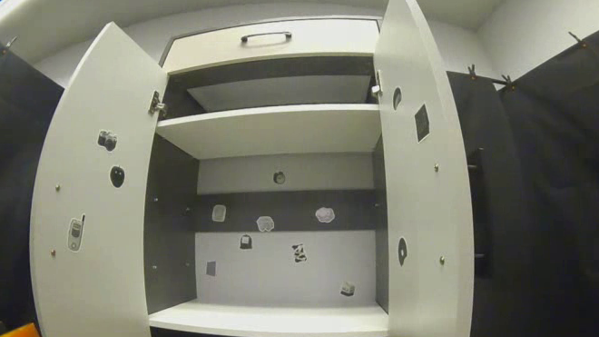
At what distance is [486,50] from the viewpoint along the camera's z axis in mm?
1846

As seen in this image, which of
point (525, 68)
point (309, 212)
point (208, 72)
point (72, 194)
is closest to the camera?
point (72, 194)

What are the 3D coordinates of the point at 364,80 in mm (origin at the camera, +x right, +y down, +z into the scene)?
(157, -259, 695)

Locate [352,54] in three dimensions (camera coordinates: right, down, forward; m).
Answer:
(0.108, -0.288, 0.586)

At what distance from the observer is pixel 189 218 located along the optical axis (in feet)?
2.499

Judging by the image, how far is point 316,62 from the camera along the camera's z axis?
626 mm

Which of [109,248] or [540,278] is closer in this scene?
[109,248]

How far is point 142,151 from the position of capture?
540 millimetres

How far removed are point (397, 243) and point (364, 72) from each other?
18.47 inches

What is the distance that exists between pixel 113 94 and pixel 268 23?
0.413 m

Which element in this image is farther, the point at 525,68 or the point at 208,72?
the point at 525,68

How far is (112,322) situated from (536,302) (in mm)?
1312

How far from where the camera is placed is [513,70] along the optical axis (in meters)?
1.550

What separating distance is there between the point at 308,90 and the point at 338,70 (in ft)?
0.416

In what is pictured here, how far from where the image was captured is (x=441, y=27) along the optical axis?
1947 mm

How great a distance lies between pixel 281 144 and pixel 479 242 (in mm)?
775

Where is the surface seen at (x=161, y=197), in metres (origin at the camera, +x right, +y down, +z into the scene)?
(-0.319, 0.061, 0.613)

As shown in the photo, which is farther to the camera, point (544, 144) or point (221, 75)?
point (544, 144)

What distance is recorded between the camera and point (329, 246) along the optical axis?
0.757 m

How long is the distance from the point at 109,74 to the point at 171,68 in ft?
0.761

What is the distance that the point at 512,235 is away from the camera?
0.844 m

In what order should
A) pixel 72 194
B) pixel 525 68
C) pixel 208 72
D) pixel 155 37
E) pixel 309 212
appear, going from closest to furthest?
pixel 72 194 → pixel 208 72 → pixel 309 212 → pixel 525 68 → pixel 155 37

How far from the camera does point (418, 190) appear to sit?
12.99 inches
